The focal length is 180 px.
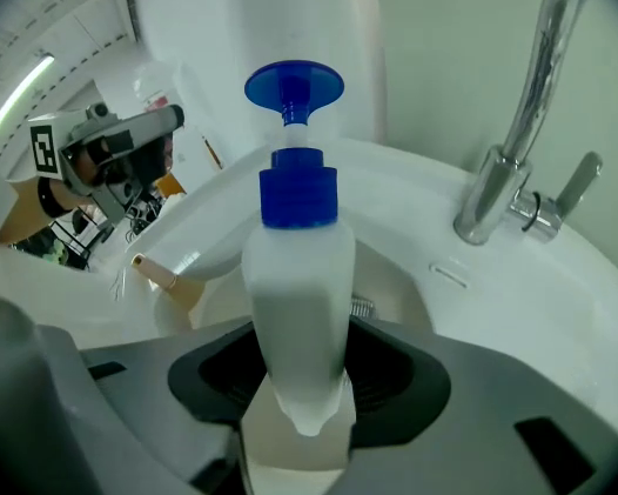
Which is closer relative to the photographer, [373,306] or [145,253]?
[373,306]

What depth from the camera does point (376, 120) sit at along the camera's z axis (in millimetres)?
312

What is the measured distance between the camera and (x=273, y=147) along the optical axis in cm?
44.3

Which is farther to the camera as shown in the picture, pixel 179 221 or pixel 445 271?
pixel 179 221

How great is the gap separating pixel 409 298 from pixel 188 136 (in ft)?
4.824

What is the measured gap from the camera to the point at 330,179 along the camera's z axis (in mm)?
60

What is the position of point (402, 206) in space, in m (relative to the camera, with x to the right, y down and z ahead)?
(0.127, -0.055, 0.221)

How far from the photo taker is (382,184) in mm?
248

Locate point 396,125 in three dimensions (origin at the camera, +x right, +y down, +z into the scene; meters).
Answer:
(0.191, -0.263, 0.311)

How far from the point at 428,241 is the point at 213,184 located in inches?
17.85

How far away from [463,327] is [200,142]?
1.555 m

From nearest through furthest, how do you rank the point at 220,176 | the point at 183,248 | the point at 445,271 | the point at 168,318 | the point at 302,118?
1. the point at 302,118
2. the point at 445,271
3. the point at 168,318
4. the point at 183,248
5. the point at 220,176

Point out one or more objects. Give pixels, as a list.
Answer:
- white soap bottle (293, 300)
- faucet (521, 146)

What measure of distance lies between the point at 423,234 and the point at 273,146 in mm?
438

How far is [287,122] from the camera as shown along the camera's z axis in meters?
0.058

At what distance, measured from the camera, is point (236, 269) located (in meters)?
0.263

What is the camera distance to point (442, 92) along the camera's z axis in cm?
19.7

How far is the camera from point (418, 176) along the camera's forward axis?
0.711 ft
